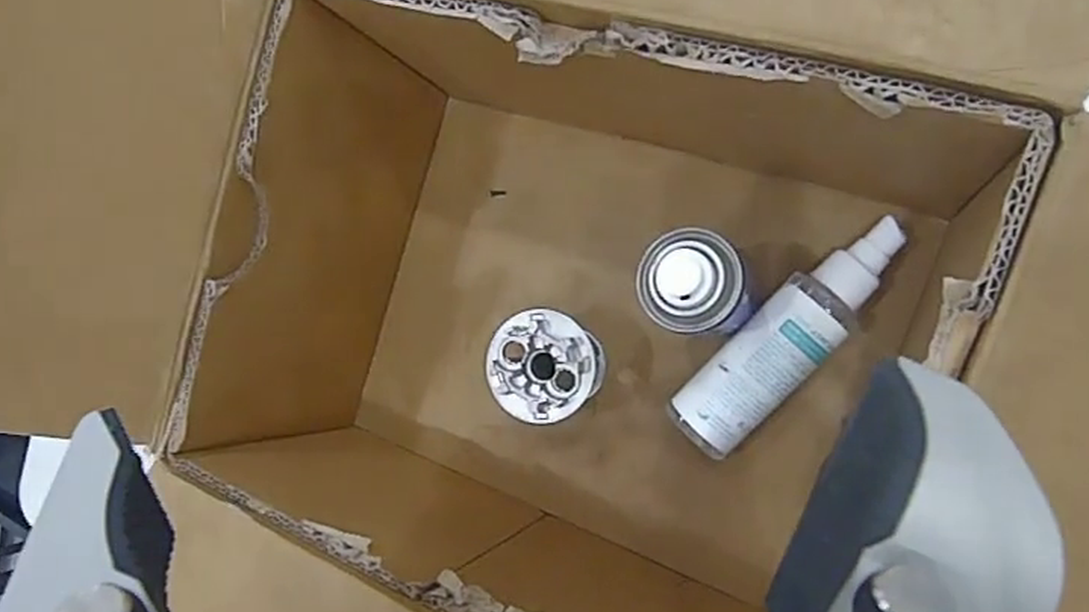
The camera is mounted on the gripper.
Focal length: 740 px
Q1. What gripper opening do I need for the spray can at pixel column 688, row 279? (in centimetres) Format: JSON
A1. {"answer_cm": 5.0}

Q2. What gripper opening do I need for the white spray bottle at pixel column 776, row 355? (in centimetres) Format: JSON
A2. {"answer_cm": 3.9}

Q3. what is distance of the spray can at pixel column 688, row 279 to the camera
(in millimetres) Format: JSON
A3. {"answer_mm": 330}

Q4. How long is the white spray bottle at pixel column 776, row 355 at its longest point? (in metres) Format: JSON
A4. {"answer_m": 0.144}

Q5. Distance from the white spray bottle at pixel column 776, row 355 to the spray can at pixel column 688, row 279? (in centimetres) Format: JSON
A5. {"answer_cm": 5.9}

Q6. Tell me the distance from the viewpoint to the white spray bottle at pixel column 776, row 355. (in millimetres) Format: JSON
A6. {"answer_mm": 344}

